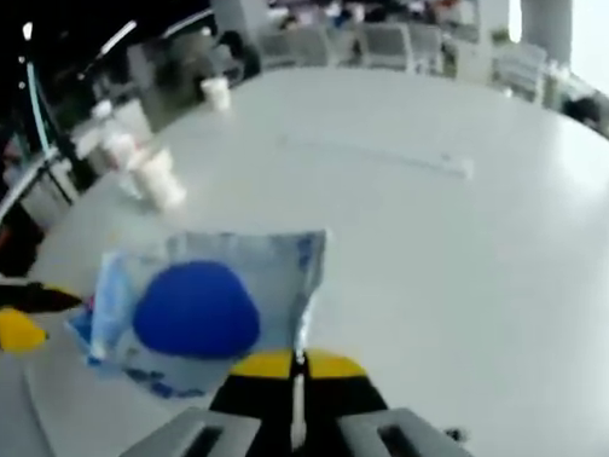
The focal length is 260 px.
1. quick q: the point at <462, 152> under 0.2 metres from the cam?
No.
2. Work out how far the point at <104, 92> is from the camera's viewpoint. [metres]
The point at <104, 92> sits about 3.214 metres away.
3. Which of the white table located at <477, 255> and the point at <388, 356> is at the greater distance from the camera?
The white table located at <477, 255> lies farther out.
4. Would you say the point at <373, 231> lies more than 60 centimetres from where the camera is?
No.
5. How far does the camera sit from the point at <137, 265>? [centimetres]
The depth is 19.5 centimetres.
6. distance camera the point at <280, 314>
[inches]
6.0 inches or so.
